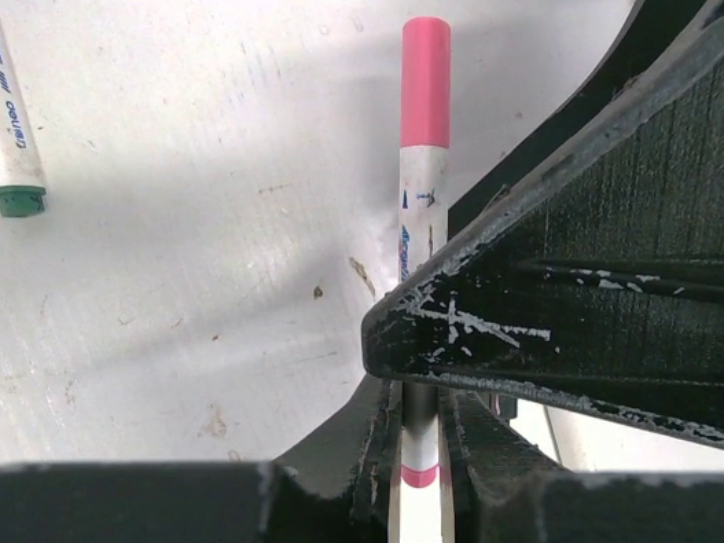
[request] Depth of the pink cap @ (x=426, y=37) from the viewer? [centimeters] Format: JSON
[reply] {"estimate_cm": 12.8}
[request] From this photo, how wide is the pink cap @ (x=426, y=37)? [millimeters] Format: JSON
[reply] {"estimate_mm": 12}
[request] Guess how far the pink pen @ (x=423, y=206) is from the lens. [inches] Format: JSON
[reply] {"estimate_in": 5.3}
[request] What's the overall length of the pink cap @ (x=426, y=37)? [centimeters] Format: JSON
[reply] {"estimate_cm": 3.0}
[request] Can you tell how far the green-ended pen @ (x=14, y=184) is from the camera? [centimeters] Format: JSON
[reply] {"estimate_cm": 14.0}
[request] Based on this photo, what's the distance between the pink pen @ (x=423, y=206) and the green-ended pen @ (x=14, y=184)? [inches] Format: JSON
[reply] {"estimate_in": 4.2}
